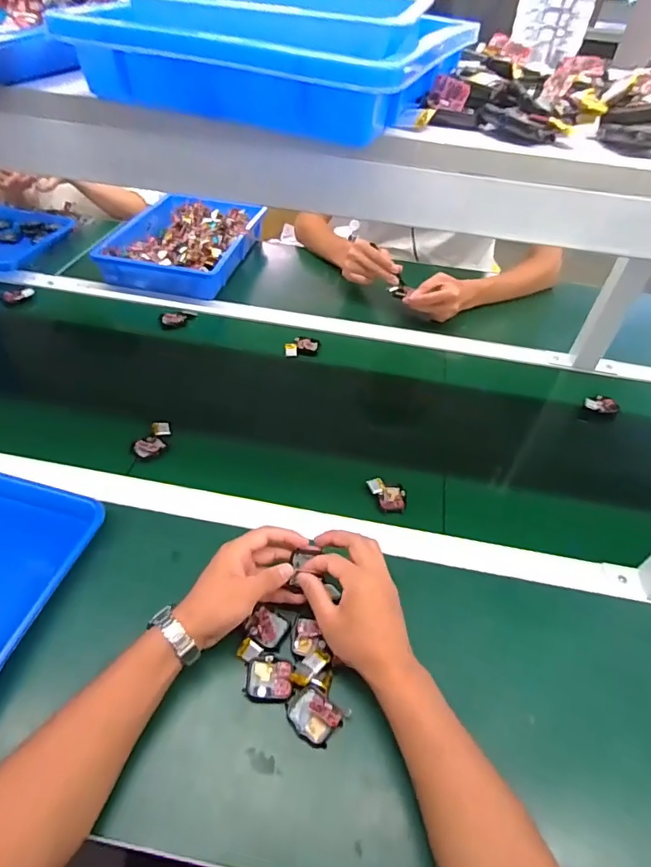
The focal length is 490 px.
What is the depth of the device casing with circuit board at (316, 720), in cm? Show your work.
Edge pixels: (292, 697), (334, 733)
True size ≈ 5.1 cm
Apparent size = sqrt((334 - 292)^2 + (733 - 697)^2) = 55 px
Depth = focal length * true size / apparent size = 490 * 5.1 / 55 = 45.4 cm
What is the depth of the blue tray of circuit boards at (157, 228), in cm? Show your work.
Edge pixels: (90, 258), (265, 208)
True size ≈ 39.2 cm
Apparent size = sqrt((265 - 90)^2 + (258 - 208)^2) = 182 px
Depth = focal length * true size / apparent size = 490 * 39.2 / 182 = 105.5 cm
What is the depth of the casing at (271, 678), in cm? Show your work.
Edge pixels: (245, 678), (291, 678)
True size ≈ 4.4 cm
Apparent size = 291 - 245 = 46 px
Depth = focal length * true size / apparent size = 490 * 4.4 / 46 = 46.9 cm
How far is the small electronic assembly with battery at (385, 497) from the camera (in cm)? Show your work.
Edge pixels: (369, 492), (405, 492)
True size ≈ 4.7 cm
Apparent size = 405 - 369 = 36 px
Depth = focal length * true size / apparent size = 490 * 4.7 / 36 = 64.0 cm
